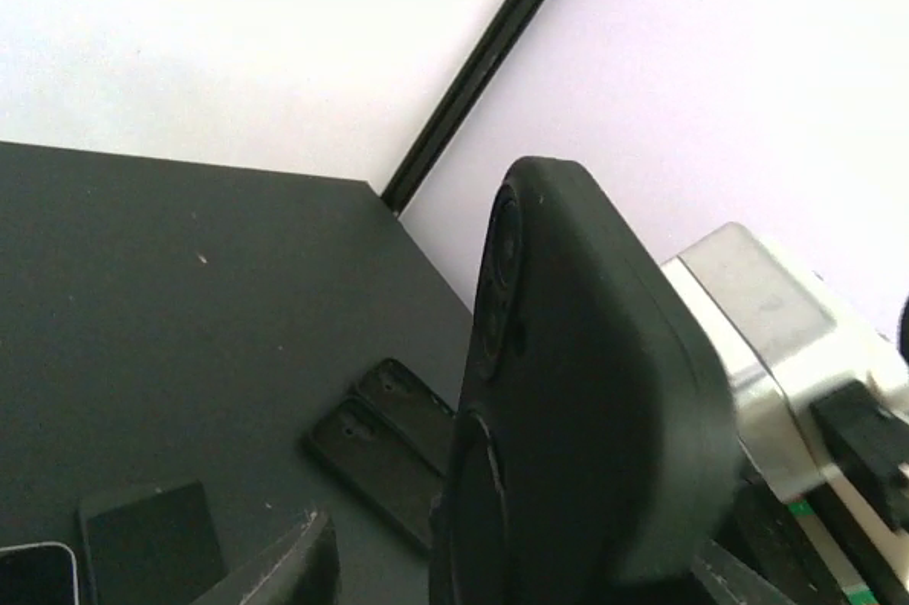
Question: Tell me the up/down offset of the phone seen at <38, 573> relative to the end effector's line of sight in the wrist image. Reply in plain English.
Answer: Moving 6.5 inches down aligns it.

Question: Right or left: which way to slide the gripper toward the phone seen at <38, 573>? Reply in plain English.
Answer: Hmm, left.

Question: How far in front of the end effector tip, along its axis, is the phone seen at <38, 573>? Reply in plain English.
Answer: Around 5.9 inches forward.

